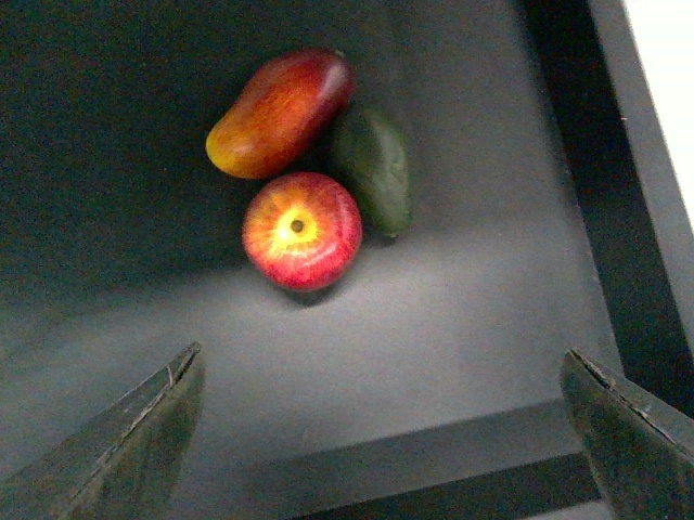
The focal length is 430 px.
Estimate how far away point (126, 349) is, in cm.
30.6
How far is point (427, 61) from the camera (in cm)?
35.4
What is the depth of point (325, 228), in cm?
25.6
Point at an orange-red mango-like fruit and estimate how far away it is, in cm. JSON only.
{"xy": [280, 112], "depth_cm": 27.8}
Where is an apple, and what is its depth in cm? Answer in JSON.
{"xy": [301, 230], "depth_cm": 25.4}
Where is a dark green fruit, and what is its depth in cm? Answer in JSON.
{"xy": [371, 167], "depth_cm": 27.8}
